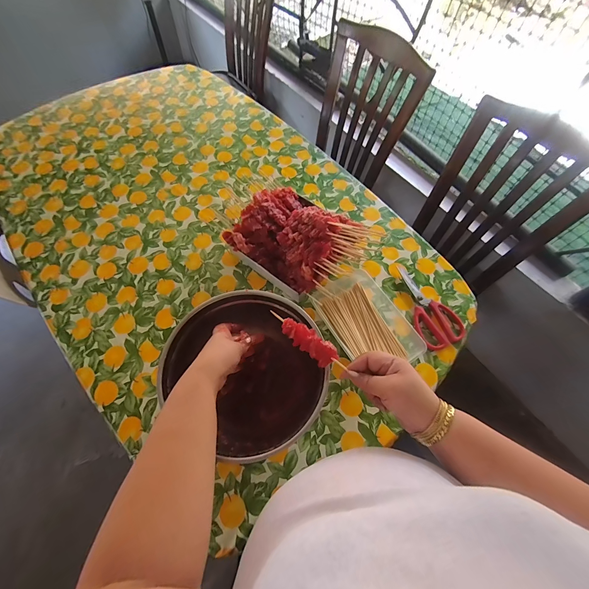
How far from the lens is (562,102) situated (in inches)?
34.28

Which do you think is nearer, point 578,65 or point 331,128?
point 578,65

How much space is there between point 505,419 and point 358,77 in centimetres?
158.3

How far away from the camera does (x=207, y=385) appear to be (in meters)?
0.399

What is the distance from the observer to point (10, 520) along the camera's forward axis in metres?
1.097

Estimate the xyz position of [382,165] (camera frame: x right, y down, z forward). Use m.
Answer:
(0.355, -0.521, 1.181)

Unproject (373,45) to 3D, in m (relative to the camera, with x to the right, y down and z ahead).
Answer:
(0.261, -0.828, 0.970)

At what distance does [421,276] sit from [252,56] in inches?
59.90

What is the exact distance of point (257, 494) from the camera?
0.525m

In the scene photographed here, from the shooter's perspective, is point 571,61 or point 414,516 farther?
point 571,61

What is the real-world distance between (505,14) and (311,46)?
82.9 cm

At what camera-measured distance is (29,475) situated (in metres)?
1.178

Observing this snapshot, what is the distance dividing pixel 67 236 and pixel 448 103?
128.7 centimetres

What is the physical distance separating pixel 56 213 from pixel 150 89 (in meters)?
0.588

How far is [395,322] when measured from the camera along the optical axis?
0.663m

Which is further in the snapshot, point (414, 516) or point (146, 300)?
point (146, 300)

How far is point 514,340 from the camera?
3.772 ft

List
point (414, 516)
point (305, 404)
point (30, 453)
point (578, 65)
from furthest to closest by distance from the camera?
point (30, 453) > point (578, 65) > point (305, 404) > point (414, 516)

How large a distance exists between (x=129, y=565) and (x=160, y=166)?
0.916 meters

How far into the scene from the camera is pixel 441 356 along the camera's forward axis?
2.096 feet

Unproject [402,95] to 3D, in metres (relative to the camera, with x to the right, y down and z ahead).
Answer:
(0.372, -0.688, 1.009)

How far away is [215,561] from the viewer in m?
0.484

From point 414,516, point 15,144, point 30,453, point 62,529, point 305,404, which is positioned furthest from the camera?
point 30,453
